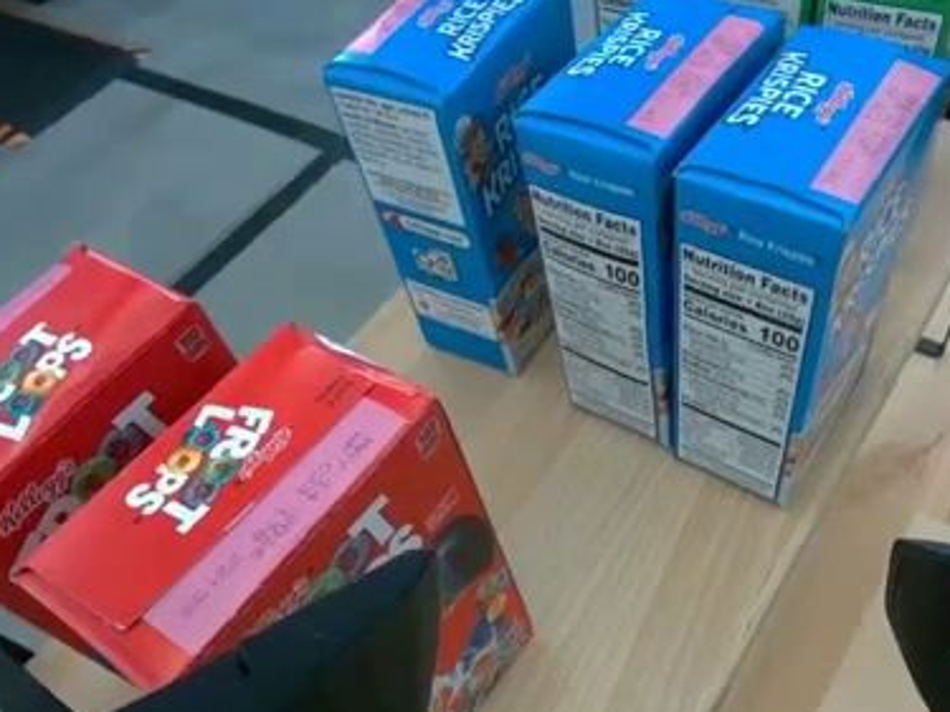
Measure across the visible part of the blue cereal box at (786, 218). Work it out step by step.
Real span: about 13.5 cm
Edges: (706, 467), (846, 33)
Span in the image = sqrt((846 - 706)^2 + (467 - 33)^2) = 456 px
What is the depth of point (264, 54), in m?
2.399
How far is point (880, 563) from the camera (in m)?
0.423
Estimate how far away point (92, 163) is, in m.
2.173
